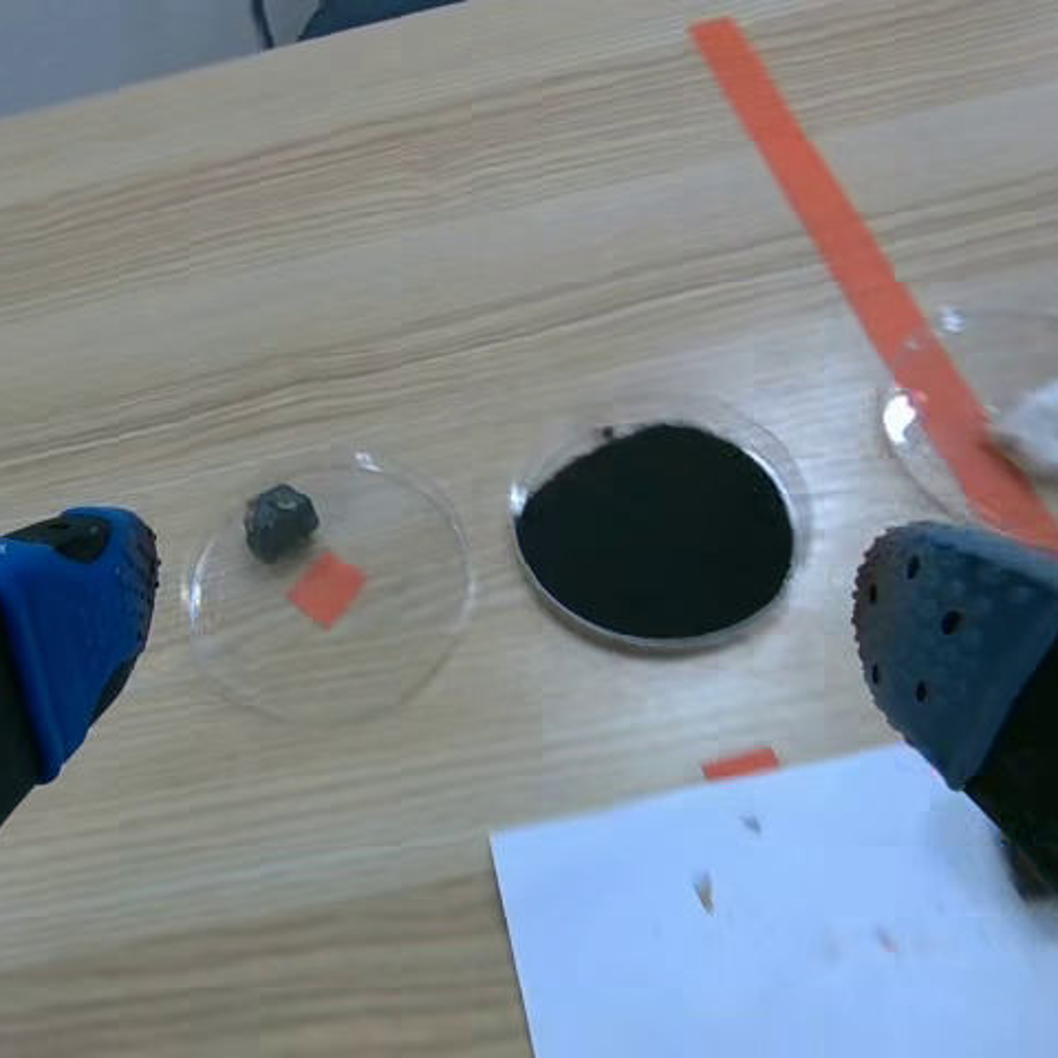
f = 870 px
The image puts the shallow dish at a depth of 10.7 in.
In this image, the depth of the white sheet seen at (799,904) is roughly 8.6 in.
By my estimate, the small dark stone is 11.0 in from the camera.
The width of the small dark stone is 1.0 in.
